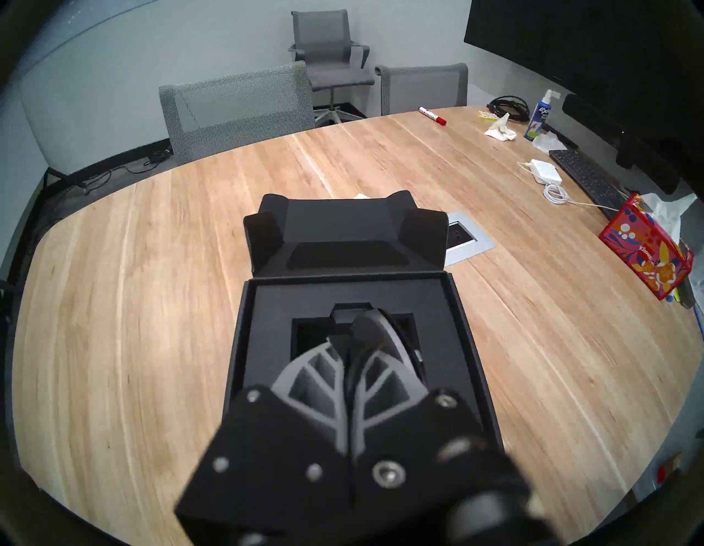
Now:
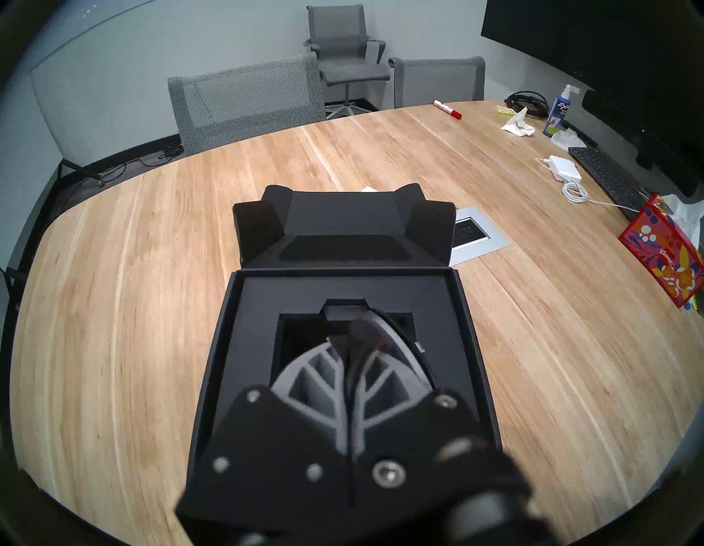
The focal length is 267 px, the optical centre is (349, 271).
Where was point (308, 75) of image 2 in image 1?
[297, 83]
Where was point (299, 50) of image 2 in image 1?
[284, 55]
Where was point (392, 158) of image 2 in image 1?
[381, 166]
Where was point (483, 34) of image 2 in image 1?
[466, 40]
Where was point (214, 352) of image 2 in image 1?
[235, 357]
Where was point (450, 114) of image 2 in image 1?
[435, 120]
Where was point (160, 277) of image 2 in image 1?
[161, 287]
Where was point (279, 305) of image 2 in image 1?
[291, 310]
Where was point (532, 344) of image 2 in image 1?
[520, 338]
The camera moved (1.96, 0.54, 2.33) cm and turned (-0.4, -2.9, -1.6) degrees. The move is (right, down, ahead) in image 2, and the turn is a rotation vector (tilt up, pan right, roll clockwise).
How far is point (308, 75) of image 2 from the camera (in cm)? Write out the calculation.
In image 1: (297, 83)
Lens distortion: too large to triangulate
Estimated depth ~ 74.2 cm
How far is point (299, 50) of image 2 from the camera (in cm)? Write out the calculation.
In image 1: (284, 55)
Lens distortion: too large to triangulate
Estimated depth ~ 192.1 cm
